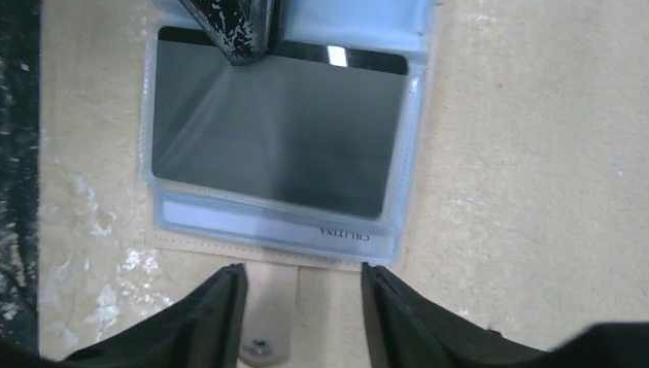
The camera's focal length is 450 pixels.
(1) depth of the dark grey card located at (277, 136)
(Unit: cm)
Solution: about 17.0 centimetres
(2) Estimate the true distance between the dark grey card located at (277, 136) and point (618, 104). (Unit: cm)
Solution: about 14.0 centimetres
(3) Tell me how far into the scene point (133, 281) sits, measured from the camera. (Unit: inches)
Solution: about 7.2 inches
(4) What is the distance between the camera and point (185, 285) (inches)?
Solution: about 7.3 inches
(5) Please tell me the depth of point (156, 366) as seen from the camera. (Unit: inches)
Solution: about 2.5 inches
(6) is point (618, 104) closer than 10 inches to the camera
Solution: yes
